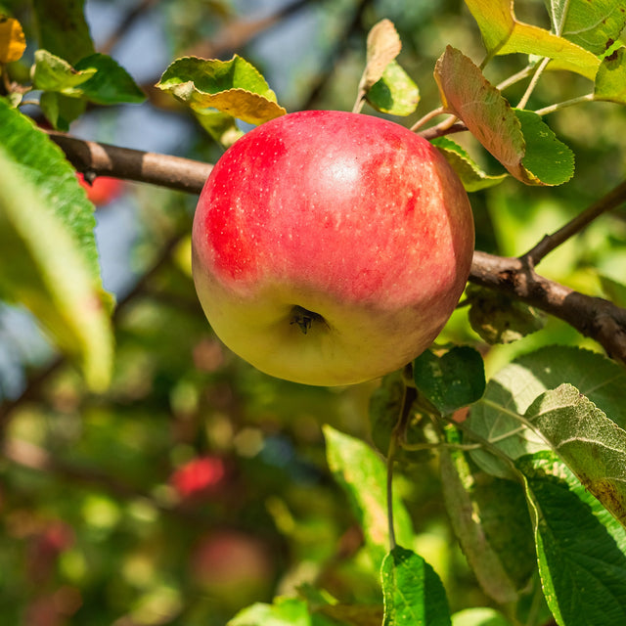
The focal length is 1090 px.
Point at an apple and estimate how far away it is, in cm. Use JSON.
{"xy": [331, 245], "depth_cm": 29.0}
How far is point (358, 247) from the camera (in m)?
0.29
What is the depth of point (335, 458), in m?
0.42
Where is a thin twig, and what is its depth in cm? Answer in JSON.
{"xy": [565, 104], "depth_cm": 31.7}
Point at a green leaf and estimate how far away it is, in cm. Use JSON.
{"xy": [488, 525], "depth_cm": 35.3}
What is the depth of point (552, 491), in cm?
32.7
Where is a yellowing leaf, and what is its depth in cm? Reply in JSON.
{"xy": [502, 123], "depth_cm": 29.1}
